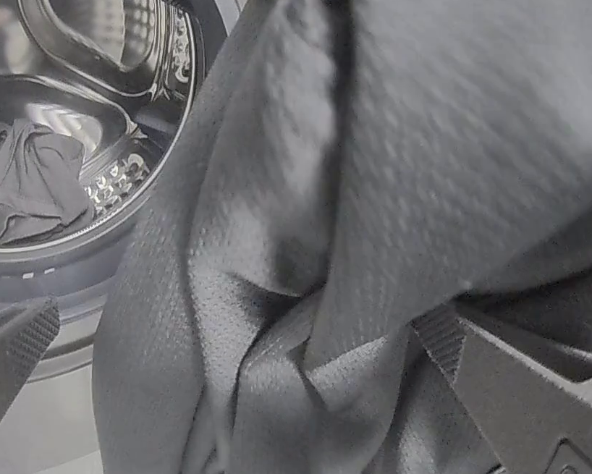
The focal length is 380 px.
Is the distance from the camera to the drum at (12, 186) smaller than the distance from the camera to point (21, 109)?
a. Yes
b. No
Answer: a
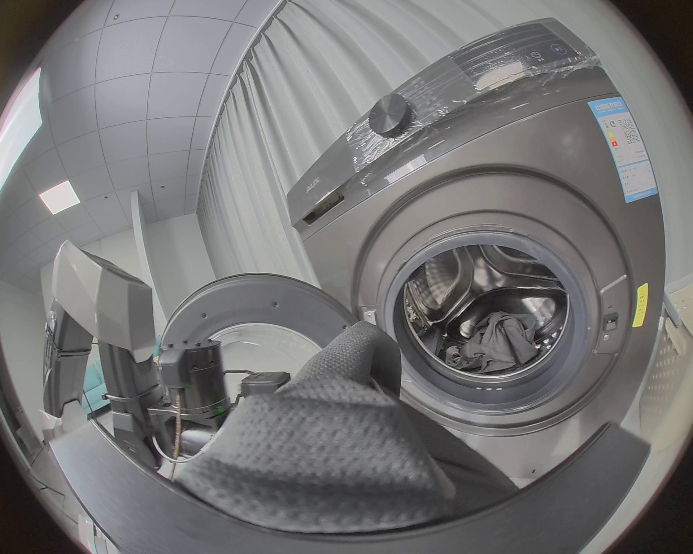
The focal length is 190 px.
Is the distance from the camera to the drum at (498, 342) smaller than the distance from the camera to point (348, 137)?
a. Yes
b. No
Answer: b
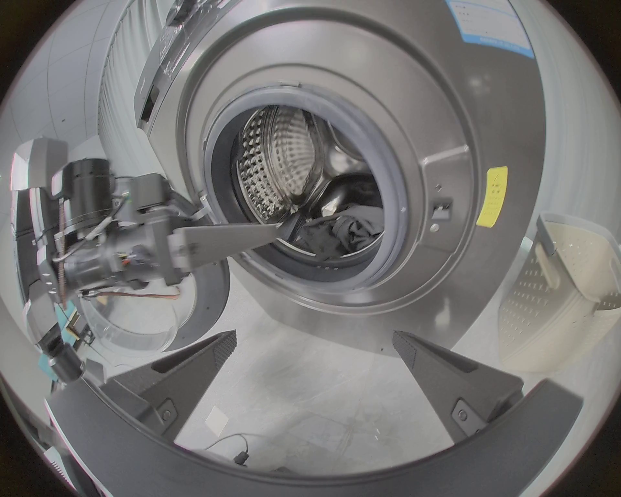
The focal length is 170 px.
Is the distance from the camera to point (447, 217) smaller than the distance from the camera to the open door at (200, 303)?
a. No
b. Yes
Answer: b
